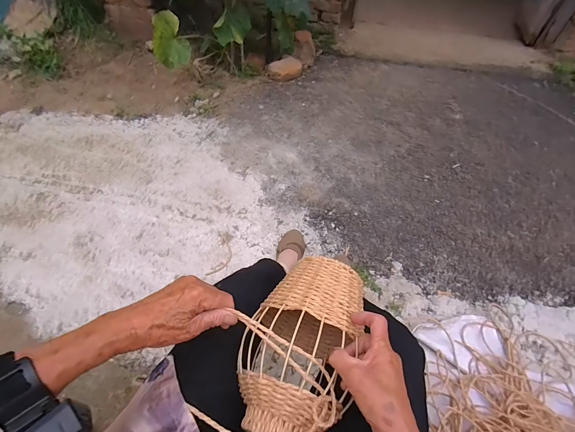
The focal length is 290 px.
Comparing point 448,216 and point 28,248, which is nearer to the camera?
point 28,248

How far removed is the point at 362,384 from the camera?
30.2cm

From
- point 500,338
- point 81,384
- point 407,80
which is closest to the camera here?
point 81,384

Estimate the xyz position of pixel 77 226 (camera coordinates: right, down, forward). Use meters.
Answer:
(-0.740, 0.037, 1.018)

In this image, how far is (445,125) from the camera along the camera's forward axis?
1.507 metres

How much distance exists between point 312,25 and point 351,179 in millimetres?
1413

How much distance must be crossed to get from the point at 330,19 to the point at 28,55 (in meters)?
1.831

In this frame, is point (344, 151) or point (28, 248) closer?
point (28, 248)

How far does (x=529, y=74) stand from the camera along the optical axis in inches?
73.57

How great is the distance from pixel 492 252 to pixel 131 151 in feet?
5.012

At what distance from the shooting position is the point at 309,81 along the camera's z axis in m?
1.681

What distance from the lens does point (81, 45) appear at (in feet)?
6.170

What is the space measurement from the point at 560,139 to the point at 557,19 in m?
1.074

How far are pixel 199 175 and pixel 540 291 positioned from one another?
131.9 centimetres

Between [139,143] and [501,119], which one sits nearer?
[139,143]

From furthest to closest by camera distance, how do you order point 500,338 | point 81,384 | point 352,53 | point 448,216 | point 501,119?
point 352,53 → point 501,119 → point 448,216 → point 500,338 → point 81,384

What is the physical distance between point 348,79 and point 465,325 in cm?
145.3

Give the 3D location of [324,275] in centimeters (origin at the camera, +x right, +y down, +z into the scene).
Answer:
(5.6, 8.9, 43.5)

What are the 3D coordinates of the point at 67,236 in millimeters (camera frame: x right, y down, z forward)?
(-751, 69, 984)

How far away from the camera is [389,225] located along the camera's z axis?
1.081 m

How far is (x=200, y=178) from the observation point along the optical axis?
1199 millimetres

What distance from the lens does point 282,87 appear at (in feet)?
5.402

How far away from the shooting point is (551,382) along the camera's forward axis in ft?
2.566
